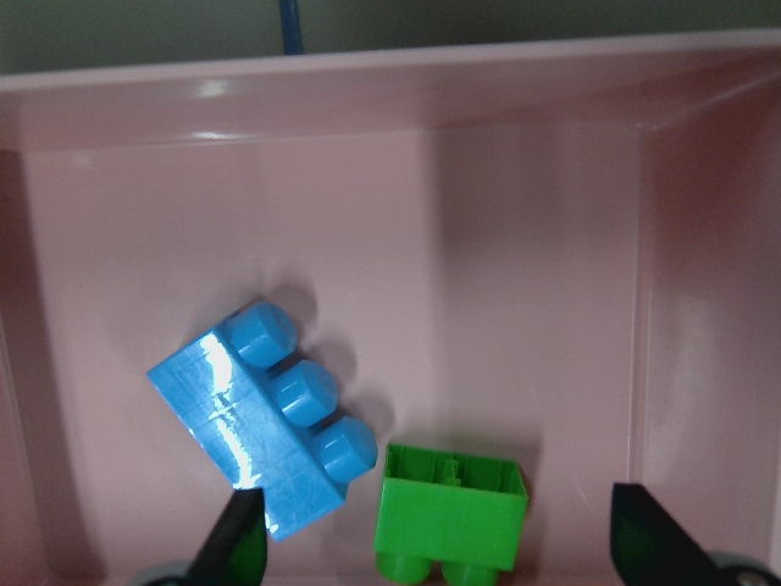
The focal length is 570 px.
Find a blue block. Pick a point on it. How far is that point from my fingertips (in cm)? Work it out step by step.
Where the fingertips would meet: pixel (434, 497), depth: about 16.0 cm
Blue block: pixel (256, 414), depth: about 24.3 cm
Forward = object depth - fingertip depth = 24.3 - 16.0 = 8.3 cm
Right of the fingertips: about -7.0 cm
Down from the fingertips: about -0.6 cm
Total distance = sqrt(forward^2 + right^2 + down^2) = sqrt(8.3^2 + (-7.0)^2 + (-0.6)^2) = 10.9 cm
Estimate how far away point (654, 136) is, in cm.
24.2
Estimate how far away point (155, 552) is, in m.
0.296
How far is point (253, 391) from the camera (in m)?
0.241
